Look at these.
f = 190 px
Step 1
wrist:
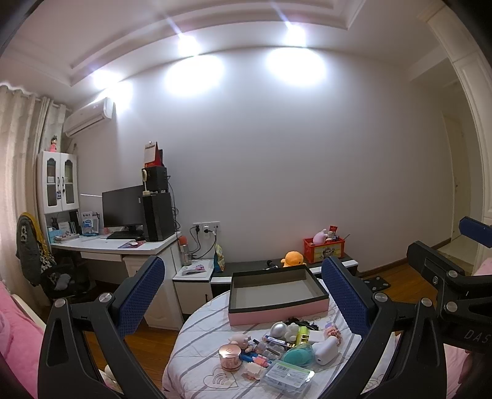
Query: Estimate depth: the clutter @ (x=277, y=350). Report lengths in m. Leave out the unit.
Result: 0.32
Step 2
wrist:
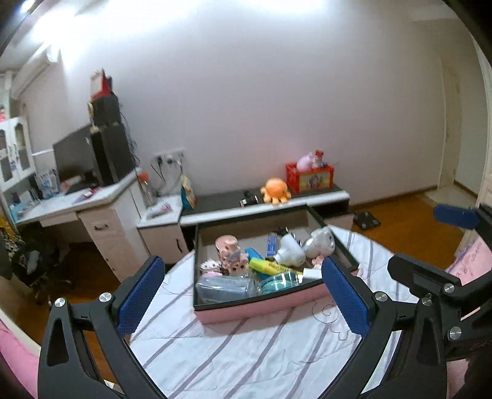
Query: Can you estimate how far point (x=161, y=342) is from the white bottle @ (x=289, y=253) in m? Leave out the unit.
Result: 0.28
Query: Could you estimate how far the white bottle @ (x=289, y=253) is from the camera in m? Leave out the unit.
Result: 0.34
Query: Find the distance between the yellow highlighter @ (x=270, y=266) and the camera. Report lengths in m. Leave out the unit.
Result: 0.33
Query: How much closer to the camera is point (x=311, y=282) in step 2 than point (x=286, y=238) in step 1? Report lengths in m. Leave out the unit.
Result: 1.40
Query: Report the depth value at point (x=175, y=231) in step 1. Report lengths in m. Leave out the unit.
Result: 1.62
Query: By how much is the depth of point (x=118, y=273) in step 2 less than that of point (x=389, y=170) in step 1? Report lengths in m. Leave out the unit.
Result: 0.49
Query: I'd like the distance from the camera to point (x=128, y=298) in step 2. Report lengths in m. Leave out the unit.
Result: 0.07
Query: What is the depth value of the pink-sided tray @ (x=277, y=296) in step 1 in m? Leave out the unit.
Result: 0.56
